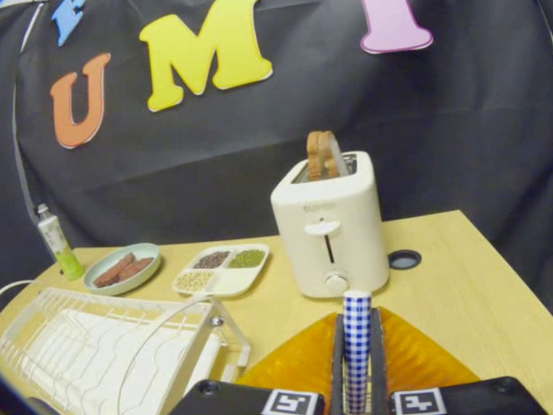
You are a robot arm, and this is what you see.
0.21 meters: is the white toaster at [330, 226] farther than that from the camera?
Yes.

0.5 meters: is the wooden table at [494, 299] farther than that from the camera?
No.

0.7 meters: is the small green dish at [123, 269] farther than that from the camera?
No.

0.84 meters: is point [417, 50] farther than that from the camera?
No.

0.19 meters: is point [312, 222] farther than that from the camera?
Yes.

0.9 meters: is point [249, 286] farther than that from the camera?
No.

